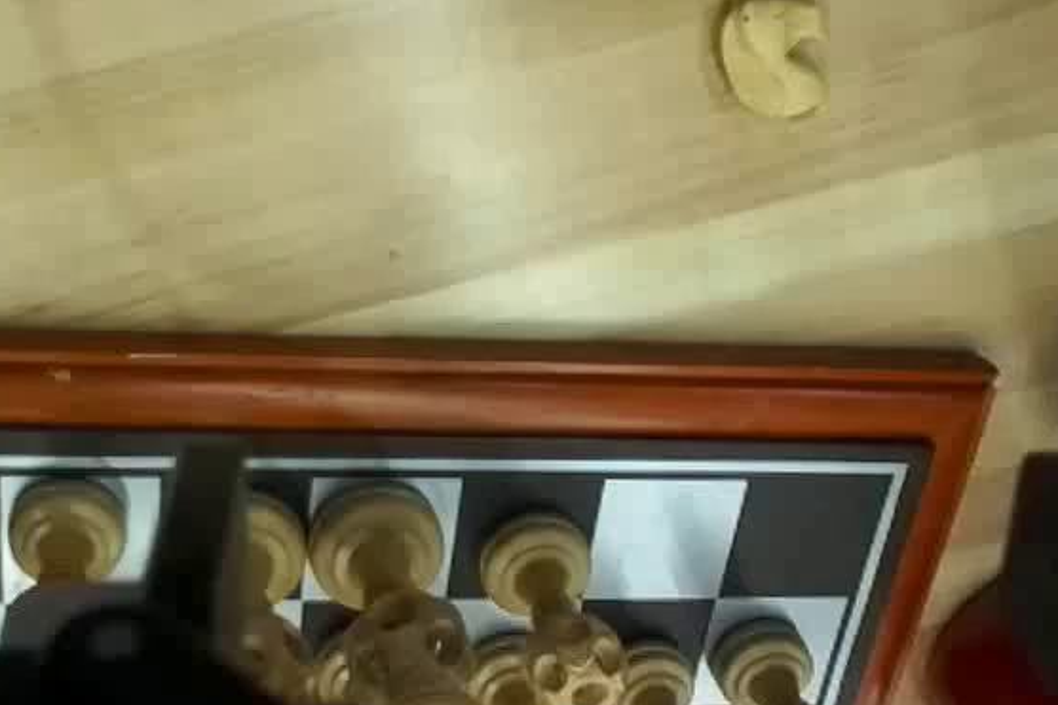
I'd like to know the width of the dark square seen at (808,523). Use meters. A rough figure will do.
0.04 m
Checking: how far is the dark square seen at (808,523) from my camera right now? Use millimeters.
392 mm
